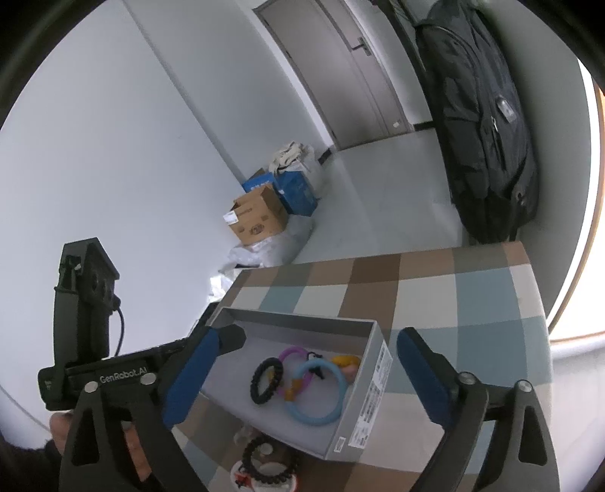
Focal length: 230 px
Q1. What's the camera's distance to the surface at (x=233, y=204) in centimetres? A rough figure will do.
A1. about 128cm

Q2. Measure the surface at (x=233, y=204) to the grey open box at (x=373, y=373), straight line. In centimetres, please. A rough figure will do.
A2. about 131cm

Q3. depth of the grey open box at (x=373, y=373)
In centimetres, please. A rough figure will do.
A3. about 14cm

